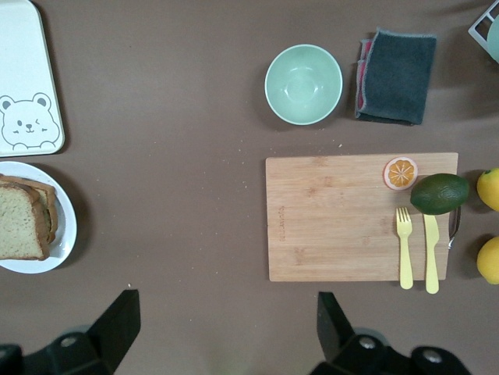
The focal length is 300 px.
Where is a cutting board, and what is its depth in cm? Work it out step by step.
Position in the image: (331, 205)
Edges: (361, 155), (363, 280)
Size in pixels = √((363 − 361)² + (280 − 155)²) = 125 px
Real size ≈ 23.6 cm
Distance = focal length × real size / size in pixels = 300 × 23.6 / 125 = 56.6 cm
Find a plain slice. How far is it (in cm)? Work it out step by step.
Position in the image: (23, 226)
Edges: (24, 185), (24, 259)
Size in pixels = 259 − 185 = 74 px
Real size ≈ 13.9 cm
Distance = focal length × real size / size in pixels = 300 × 13.9 / 74 = 56.4 cm
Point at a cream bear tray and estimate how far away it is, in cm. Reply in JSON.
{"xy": [30, 115], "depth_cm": 56.3}
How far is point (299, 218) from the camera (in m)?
0.55
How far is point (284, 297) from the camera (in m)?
0.60
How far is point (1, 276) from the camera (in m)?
0.65
